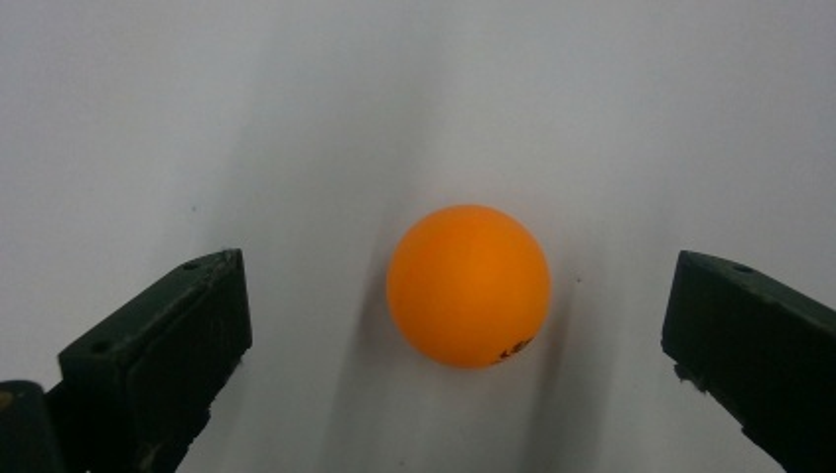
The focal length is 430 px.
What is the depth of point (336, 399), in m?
0.13
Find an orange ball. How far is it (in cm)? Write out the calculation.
Pixel: (470, 286)
Edges: (387, 286), (551, 286)
Size in the image = 551 - 387 = 164 px
Real size ≈ 3.9 cm
Depth = focal length × real size / size in the image = 430 × 3.9 / 164 = 10.2 cm
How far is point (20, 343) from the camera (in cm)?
15.1
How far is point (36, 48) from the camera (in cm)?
17.5
